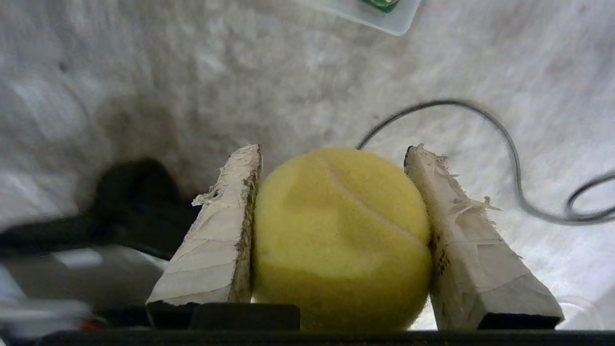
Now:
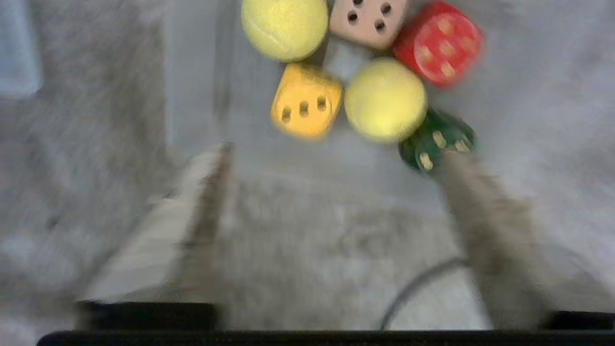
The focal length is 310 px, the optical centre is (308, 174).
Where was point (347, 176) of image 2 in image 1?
[316, 20]
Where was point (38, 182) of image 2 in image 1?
[54, 20]
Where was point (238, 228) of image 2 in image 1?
[227, 71]
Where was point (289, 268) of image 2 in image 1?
[268, 113]
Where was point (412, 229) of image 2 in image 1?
[367, 75]
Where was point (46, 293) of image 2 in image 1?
[55, 141]
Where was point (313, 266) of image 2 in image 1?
[288, 111]
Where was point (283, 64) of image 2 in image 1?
out of view
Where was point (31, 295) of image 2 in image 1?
[41, 144]
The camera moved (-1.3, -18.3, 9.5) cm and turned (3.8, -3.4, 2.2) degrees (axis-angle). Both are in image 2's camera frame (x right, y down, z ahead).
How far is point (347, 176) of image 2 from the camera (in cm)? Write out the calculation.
Same point in image 1: (316, 20)
Lens distortion: small
Without the rotation = (316, 20) rotated by (-3.8, 3.4, -2.2) degrees = (329, 44)
Disparity in y = 44 − 176 = -132 px
Pixels from centre = 44 − 174 = -130 px
Depth = (focal length × move down − pixels from centre × move ahead) / disparity = (310 × (-18.3) − (-130) × 9.5) / (-132) = (-5673 − (-1235)) / (-132) = -4438 / (-132) = 33.6 cm
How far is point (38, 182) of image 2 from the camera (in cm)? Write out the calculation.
Same point in image 1: (54, 20)
Lens distortion: small
Without the rotation = (54, 20) rotated by (-3.8, 3.4, -2.2) degrees = (85, 60)
Disparity in y = 60 − 182 = -122 px
Pixels from centre = 60 − 174 = -114 px
Depth = (focal length × move down − pixels from centre × move ahead) / disparity = (310 × (-18.3) − (-114) × 9.5) / (-122) = (-5673 − (-1083)) / (-122) = -4590 / (-122) = 37.6 cm
